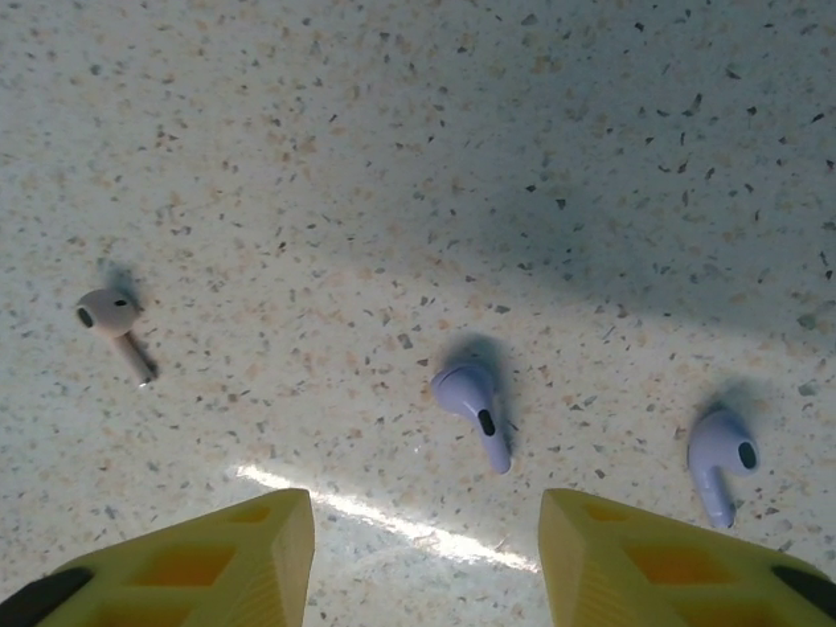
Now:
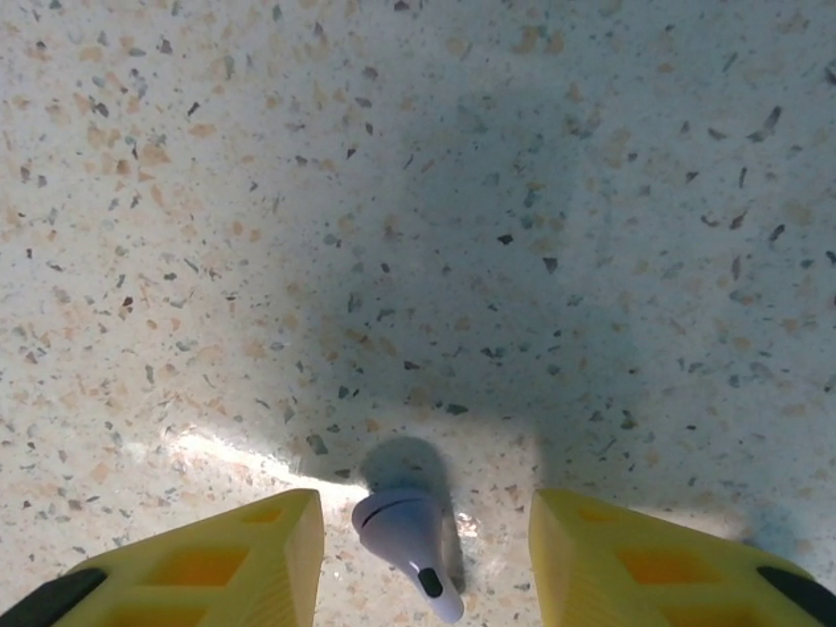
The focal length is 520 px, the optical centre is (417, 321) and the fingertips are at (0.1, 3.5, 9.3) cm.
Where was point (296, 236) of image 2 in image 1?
[395, 194]
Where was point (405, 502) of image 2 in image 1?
[467, 368]
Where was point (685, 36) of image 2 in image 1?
[636, 55]
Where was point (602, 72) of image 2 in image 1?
[587, 80]
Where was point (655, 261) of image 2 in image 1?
[630, 197]
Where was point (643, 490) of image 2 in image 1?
[638, 365]
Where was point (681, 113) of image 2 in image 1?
[638, 101]
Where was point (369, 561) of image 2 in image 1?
[442, 432]
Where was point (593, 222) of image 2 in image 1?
[587, 174]
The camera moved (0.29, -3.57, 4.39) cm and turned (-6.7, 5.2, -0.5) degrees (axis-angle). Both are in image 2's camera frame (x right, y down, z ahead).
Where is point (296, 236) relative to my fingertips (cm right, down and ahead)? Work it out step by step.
Same point in image 1: (395, 194)
Lens distortion: small
Without the rotation = (395, 194) rotated by (6.7, -5.2, 0.5) degrees = (347, 126)
Disparity in y = 126 - 236 = -110 px
Pixels from centre = 126 - 321 = -195 px
Depth = (focal length * move down - pixels from centre * move ahead) / disparity = (520 * (-3.57) - (-195) * 4.39) / (-110) = (-1856.4 - (-856.05)) / (-110) = -1000.35 / (-110) = 9.1 cm
Right of the camera = (x - centre x) * depth / focal length = (296 - 417) * 9.1 / 520 = -2.1 cm
Down from the camera = (y - centre y) * depth / focal length = (236 - 321) * 9.1 / 520 = -1.5 cm
Offset = (right, down, depth) - fingertips = (-2.1, -1.5, 9.1) - (0.1, 3.5, 9.3) = (-2.2, -5.0, -0.2) cm
Is that point where the fingertips would close? no
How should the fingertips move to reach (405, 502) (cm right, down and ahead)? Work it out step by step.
Same point in image 1: (467, 368)
Lens distortion: small
Without the rotation = (467, 368) rotated by (6.7, -5.2, 0.5) degrees = (419, 307)
Disparity in y = 307 - 502 = -195 px
Pixels from centre = 307 - 321 = -14 px
Depth = (focal length * move down - pixels from centre * move ahead) / disparity = (520 * (-3.57) - (-14) * 4.39) / (-195) = (-1856.4 - (-61.46)) / (-195) = -1794.94 / (-195) = 9.2 cm
Right of the camera = (x - centre x) * depth / focal length = (405 - 417) * 9.2 / 520 = -0.2 cm
Down from the camera = (y - centre y) * depth / focal length = (502 - 321) * 9.2 / 520 = 3.2 cm
Offset = (right, down, depth) - fingertips = (-0.2, 3.2, 9.2) - (0.1, 3.5, 9.3) = (-0.3, -0.3, -0.1) cm
Is that point where the fingertips would close? yes
